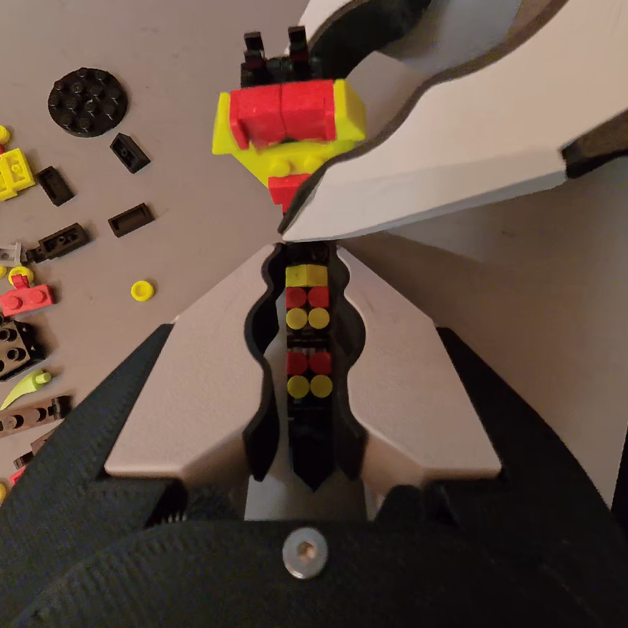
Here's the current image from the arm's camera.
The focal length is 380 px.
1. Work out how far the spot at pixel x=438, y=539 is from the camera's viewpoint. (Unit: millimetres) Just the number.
53
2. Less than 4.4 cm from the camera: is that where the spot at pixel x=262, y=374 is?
no
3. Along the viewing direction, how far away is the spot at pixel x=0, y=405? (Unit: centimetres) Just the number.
14.1
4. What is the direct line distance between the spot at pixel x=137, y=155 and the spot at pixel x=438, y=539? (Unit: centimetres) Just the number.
16.3
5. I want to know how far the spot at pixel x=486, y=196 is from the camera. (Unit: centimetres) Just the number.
7.0
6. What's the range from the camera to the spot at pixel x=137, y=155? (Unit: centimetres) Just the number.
15.2
